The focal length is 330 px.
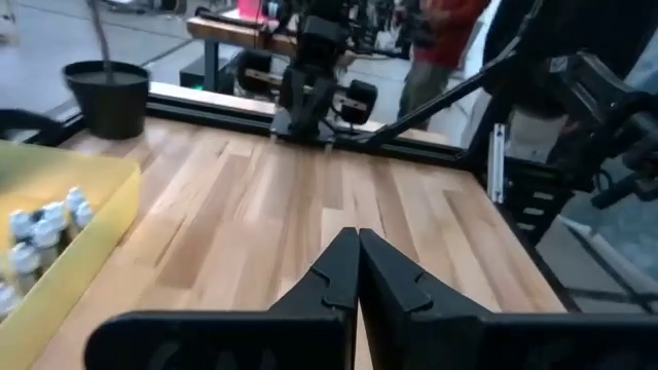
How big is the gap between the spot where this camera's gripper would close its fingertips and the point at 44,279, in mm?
292

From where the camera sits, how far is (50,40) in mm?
2756

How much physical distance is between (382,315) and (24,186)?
0.49 meters

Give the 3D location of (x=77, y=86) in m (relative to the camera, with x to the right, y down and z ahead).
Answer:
(-0.371, -0.147, 0.481)

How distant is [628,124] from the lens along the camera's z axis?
2.614 feet

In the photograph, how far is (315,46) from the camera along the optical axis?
44.8 centimetres

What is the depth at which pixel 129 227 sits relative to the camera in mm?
393

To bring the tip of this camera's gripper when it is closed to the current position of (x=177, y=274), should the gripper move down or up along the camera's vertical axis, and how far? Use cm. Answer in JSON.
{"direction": "down", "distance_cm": 7.4}

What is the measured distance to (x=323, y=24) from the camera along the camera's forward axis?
1.481 feet

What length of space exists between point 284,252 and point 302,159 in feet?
0.76

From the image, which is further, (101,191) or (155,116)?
(155,116)

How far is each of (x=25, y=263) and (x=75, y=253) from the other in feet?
0.16

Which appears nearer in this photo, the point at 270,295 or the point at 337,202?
the point at 270,295

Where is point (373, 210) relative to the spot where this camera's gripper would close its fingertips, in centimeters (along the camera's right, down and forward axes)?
(5.5, 1.6, 40.4)

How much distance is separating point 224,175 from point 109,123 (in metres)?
0.20

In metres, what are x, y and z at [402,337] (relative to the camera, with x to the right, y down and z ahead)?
(0.012, 0.026, 0.057)

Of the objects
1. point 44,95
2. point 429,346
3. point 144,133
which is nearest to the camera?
point 429,346

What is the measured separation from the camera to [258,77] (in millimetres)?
452

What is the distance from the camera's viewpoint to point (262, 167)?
0.55 m

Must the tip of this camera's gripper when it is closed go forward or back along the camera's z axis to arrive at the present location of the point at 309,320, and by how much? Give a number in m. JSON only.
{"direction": "back", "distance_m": 0.074}

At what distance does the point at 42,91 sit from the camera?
1970 millimetres

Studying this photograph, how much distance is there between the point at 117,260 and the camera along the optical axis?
1.157 feet

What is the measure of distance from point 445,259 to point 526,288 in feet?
0.35

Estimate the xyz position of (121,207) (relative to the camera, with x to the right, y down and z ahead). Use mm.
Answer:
(-235, 22, 370)

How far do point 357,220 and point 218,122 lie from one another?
1.121 ft

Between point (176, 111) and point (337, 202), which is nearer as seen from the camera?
point (337, 202)

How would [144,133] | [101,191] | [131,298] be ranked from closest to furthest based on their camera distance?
[131,298] < [101,191] < [144,133]
